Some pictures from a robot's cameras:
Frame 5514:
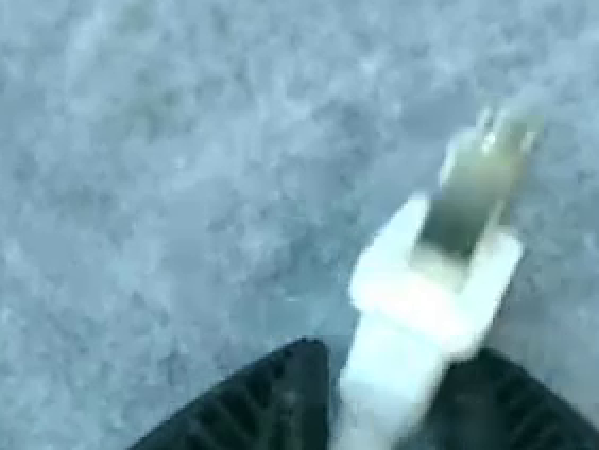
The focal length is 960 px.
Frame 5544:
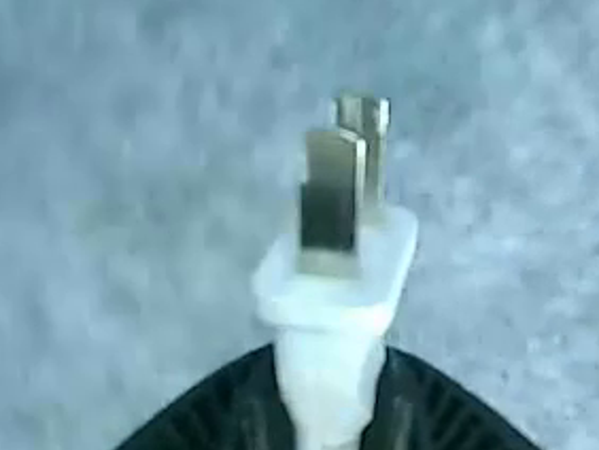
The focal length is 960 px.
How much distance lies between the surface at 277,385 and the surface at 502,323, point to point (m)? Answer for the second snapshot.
Approximately 0.051 m
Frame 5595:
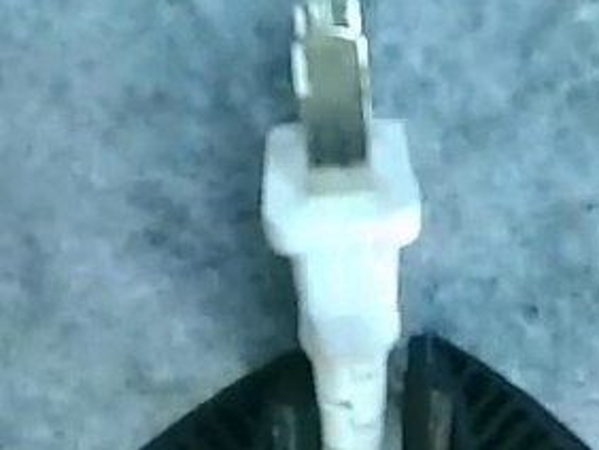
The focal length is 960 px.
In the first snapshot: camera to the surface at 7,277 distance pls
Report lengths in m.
Approximately 0.136 m
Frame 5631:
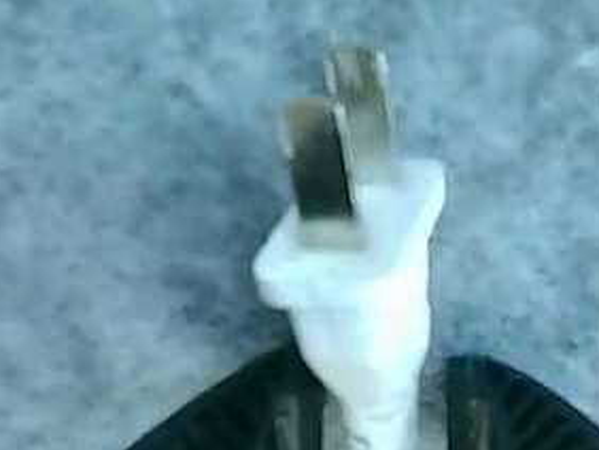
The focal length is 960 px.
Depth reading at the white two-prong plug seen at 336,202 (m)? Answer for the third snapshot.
Approximately 0.101 m
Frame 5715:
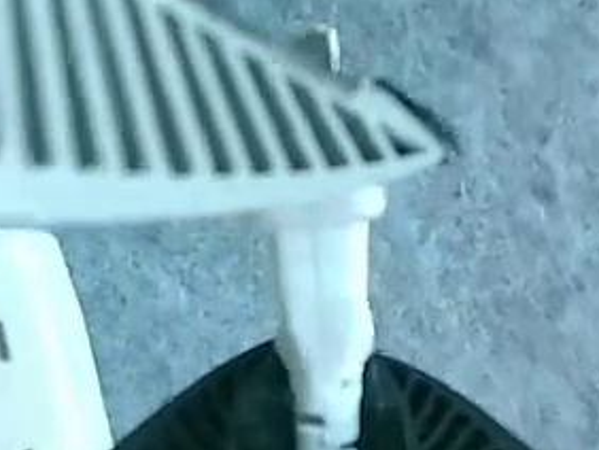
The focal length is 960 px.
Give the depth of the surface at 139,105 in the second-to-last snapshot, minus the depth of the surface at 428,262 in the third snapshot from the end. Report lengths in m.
-0.029 m
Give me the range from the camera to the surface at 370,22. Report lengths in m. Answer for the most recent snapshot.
Approximately 0.176 m
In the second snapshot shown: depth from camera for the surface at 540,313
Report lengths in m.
Approximately 0.150 m
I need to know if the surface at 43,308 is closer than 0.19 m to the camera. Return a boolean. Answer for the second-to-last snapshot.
True
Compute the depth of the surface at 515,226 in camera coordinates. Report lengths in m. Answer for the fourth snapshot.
Approximately 0.103 m
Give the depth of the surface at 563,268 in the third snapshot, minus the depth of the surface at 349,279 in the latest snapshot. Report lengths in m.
0.021 m
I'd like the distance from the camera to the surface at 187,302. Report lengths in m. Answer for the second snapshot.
Approximately 0.160 m
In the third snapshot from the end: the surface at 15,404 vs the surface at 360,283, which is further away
The surface at 15,404
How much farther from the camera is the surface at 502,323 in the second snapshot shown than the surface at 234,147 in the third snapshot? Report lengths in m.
0.026 m
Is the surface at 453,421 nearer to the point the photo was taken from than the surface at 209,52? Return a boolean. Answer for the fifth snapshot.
False
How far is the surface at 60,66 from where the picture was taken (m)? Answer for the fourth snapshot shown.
Approximately 0.100 m
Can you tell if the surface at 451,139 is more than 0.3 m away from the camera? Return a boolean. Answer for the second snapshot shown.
False
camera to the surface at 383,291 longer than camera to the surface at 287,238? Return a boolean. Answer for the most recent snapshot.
True
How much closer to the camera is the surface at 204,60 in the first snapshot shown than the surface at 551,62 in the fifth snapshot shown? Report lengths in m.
0.059 m
